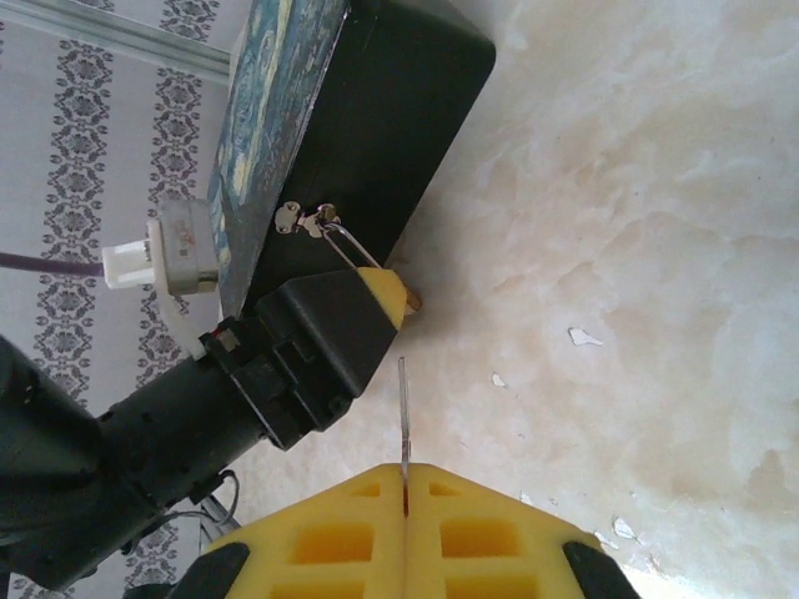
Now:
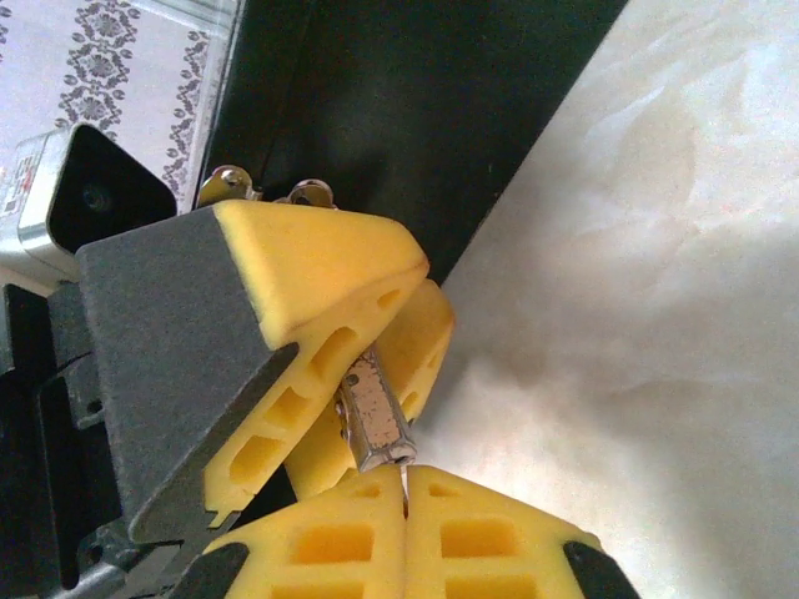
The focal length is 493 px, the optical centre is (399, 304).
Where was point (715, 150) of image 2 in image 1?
[522, 180]
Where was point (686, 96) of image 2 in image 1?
[511, 156]
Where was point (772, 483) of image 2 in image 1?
[544, 304]
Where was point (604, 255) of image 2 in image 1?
[486, 228]
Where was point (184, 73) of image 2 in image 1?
[157, 105]
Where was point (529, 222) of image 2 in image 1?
[453, 215]
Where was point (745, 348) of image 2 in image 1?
[535, 258]
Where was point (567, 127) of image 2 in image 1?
[466, 167]
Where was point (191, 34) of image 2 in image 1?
[159, 69]
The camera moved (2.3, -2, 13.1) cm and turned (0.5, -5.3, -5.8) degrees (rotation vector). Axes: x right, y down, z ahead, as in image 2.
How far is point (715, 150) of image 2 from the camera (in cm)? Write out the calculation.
In image 1: (522, 180)
Lens distortion: small
Without the rotation = (522, 180) rotated by (-0.5, 5.3, 5.8) degrees = (584, 197)
Disparity in x = 584 - 715 = -131 px
Pixels from centre = 584 - 399 = 185 px
Depth = (focal length * move right - pixels from centre * move ahead) / disparity = (493 * 2.3 - 185 * 13.1) / (-131) = (1133.9 - 2423.5) / (-131) = -1289.6 / (-131) = 9.8 cm
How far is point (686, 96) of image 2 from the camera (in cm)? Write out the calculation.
In image 1: (511, 156)
Lens distortion: small
Without the rotation = (511, 156) rotated by (-0.5, 5.3, 5.8) degrees = (574, 171)
Disparity in x = 574 - 686 = -112 px
Pixels from centre = 574 - 399 = 175 px
Depth = (focal length * move right - pixels from centre * move ahead) / disparity = (493 * 2.3 - 175 * 13.1) / (-112) = (1133.9 - 2292.5) / (-112) = -1158.6 / (-112) = 10.3 cm
